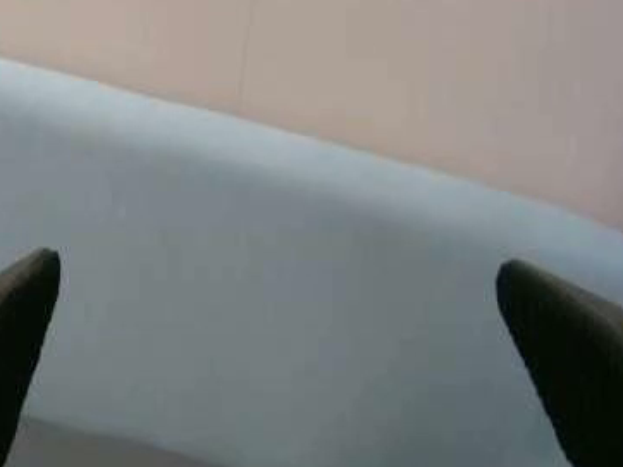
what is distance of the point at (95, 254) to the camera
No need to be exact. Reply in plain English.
In camera coordinates, the point at (95, 254) has a depth of 75 cm.

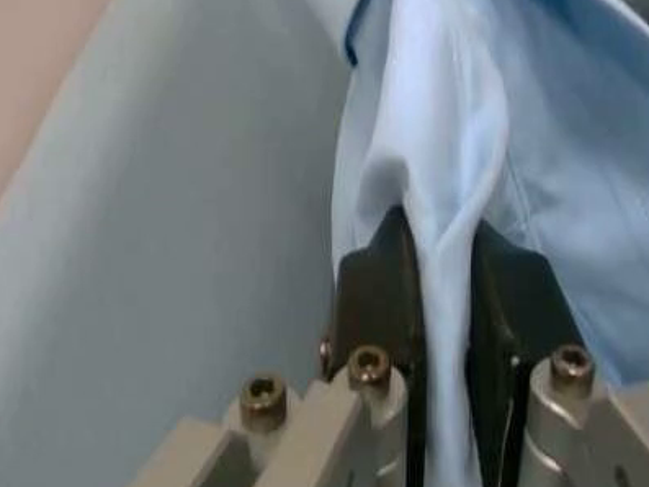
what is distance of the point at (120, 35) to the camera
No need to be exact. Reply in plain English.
In camera coordinates, the point at (120, 35) has a depth of 62 cm.

